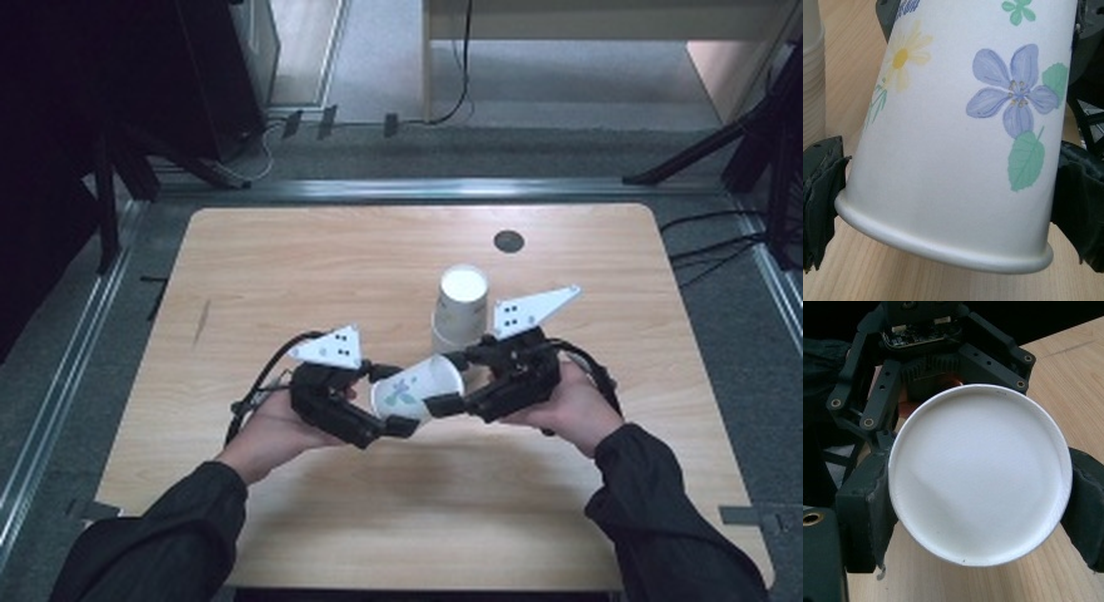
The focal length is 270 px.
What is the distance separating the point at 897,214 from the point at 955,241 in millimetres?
15

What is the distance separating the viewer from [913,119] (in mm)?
66

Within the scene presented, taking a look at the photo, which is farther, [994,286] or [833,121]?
[833,121]

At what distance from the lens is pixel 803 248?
0.213 feet

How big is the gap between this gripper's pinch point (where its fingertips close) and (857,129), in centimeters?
15.5

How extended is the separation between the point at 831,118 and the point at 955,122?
0.689 ft

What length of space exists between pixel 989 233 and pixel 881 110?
41 millimetres

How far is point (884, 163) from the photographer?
0.067 metres

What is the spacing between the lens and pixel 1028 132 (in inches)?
2.72

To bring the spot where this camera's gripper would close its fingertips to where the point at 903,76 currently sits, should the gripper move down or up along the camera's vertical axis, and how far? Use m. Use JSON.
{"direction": "up", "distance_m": 0.021}

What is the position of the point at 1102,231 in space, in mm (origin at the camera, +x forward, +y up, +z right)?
(74, -20, 37)

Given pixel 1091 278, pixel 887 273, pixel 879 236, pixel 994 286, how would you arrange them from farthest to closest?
pixel 1091 278 > pixel 994 286 > pixel 887 273 > pixel 879 236

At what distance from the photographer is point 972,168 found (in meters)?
0.065

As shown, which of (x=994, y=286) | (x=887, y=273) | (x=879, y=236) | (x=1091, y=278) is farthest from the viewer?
(x=1091, y=278)

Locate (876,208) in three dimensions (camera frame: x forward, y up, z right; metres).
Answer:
(0.065, -0.014, -0.019)

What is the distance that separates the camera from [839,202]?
0.072 meters

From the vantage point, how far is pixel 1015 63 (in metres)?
0.068

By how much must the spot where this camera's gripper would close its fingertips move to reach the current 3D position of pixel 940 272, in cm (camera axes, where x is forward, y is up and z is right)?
(7.5, -8.2, -0.2)

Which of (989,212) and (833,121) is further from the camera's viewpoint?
(833,121)

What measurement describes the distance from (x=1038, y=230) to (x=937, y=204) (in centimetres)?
2.7

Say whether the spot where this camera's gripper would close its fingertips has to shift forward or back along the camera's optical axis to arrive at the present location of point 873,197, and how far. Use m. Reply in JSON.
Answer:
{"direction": "back", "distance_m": 0.046}

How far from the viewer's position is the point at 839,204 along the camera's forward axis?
71 mm

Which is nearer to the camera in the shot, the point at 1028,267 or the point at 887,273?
the point at 1028,267

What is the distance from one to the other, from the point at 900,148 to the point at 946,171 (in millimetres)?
13

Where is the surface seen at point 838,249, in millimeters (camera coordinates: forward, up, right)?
(172, -67, -76)

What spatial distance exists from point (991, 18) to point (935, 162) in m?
0.036

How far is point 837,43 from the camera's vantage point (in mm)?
317
